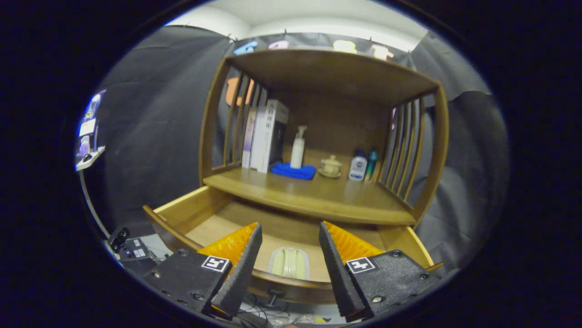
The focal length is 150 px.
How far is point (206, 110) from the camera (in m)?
0.287
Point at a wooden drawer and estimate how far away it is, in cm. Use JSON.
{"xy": [198, 217], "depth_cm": 27.6}
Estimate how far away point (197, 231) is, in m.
0.250
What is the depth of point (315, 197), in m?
0.328
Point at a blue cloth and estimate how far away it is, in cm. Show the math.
Position in the image: (303, 173)
Endpoints: (271, 168), (314, 173)
Size in pixels = √((314 - 271)² + (173 - 168)²) = 43 px
True size ≈ 14.5 cm
Distance = focal length · true size / size in pixels = 150 · 14.5 / 43 = 50.6 cm
